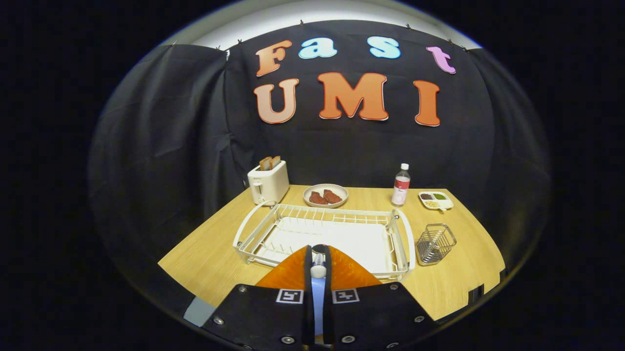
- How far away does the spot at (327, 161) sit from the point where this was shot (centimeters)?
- about 85.5 cm
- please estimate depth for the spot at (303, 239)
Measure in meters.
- about 0.445 m
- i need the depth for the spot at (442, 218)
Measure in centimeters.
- about 45.5 cm
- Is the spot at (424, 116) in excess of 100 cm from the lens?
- nope
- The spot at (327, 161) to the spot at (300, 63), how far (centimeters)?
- about 67.3 cm
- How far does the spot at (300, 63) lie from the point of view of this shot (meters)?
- about 0.629 m
